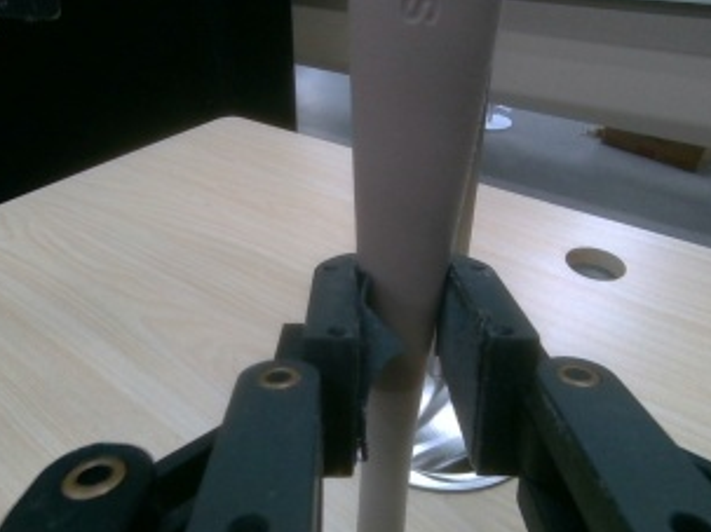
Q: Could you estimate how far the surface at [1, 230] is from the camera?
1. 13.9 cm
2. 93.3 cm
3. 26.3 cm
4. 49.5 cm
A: 4. 49.5 cm
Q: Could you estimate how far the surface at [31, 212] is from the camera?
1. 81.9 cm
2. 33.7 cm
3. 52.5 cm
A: 3. 52.5 cm
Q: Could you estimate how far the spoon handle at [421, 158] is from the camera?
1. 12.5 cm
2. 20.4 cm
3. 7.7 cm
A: 3. 7.7 cm
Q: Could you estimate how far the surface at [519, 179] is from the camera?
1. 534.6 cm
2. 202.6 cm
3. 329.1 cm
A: 2. 202.6 cm
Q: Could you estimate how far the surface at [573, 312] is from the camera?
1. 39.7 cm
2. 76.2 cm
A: 1. 39.7 cm
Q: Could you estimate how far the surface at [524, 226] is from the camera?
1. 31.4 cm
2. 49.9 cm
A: 2. 49.9 cm
